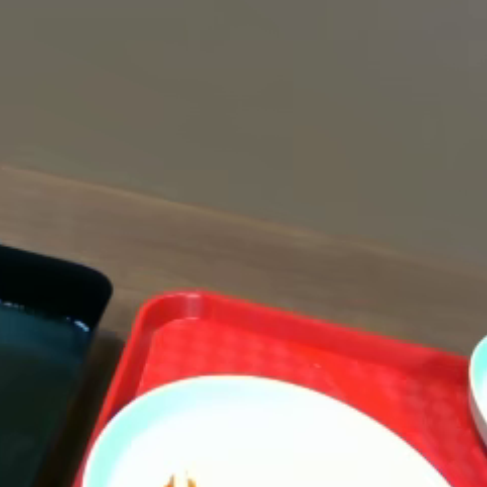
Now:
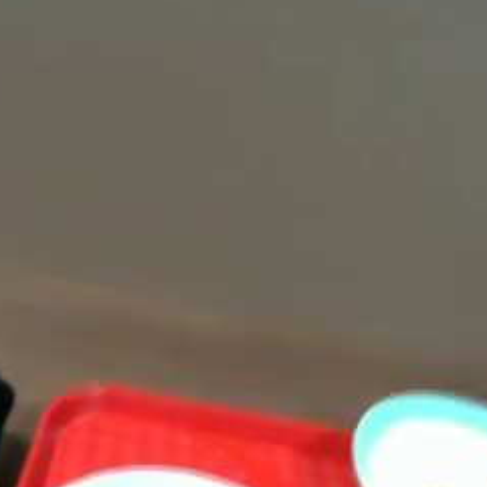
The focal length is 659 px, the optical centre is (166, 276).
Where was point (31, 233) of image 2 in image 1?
[127, 135]
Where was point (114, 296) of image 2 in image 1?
[208, 206]
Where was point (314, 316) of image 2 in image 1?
[420, 241]
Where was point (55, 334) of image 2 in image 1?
[149, 238]
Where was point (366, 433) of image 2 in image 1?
[483, 359]
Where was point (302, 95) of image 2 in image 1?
out of view
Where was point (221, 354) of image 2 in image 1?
[320, 271]
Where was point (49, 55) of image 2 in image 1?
out of view
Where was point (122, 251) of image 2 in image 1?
[220, 159]
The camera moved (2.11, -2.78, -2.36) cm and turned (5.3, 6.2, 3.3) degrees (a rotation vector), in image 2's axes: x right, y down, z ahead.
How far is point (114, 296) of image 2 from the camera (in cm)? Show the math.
In image 1: (208, 206)
Lens distortion: small
Without the rotation = (208, 206) rotated by (-5.3, -6.2, -3.3) degrees = (134, 267)
Parallax in y = 267 − 296 = -29 px
Pixels from centre = 267 − 276 = -9 px
Depth = (focal length × move down − pixels from centre × move ahead) / parallax = (659 × (-2.78) − (-9) × (-2.36)) / (-29) = (-1832.02 − 21.24) / (-29) = -1853.26 / (-29) = 63.9 cm
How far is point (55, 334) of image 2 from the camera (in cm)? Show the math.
In image 1: (149, 238)
Lens distortion: small
Without the rotation = (149, 238) rotated by (-5.3, -6.2, -3.3) degrees = (77, 302)
Parallax in y = 302 − 334 = -32 px
Pixels from centre = 302 − 276 = 26 px
Depth = (focal length × move down − pixels from centre × move ahead) / parallax = (659 × (-2.78) − 26 × (-2.36)) / (-32) = (-1832.02 − (-61.36)) / (-32) = -1770.66 / (-32) = 55.3 cm
